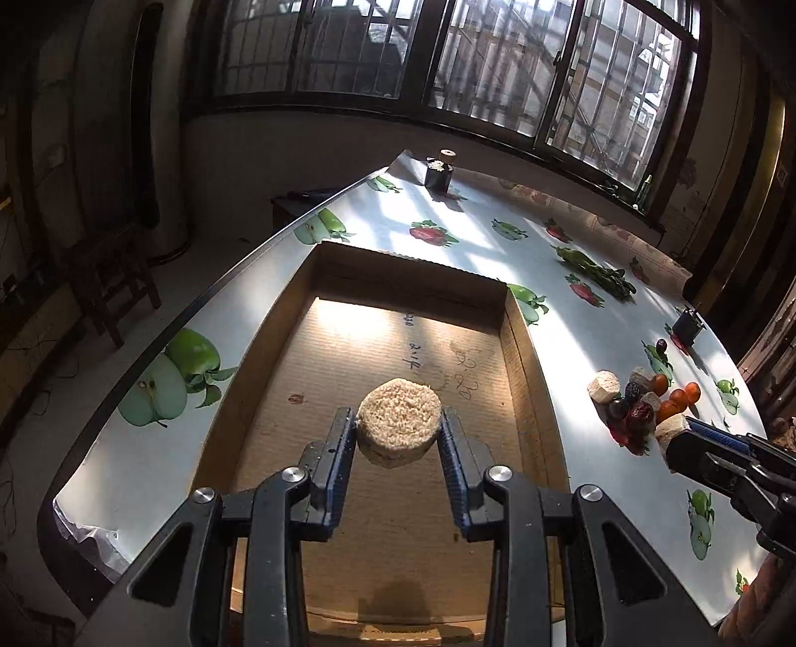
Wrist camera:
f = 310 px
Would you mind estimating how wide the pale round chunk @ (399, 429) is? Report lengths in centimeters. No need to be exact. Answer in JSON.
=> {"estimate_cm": 3}
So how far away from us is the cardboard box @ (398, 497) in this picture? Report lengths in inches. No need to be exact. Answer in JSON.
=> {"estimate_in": 7}
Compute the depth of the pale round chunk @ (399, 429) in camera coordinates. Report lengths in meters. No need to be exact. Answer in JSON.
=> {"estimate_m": 0.10}
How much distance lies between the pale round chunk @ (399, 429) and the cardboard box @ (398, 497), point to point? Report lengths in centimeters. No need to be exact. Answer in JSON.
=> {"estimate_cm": 9}
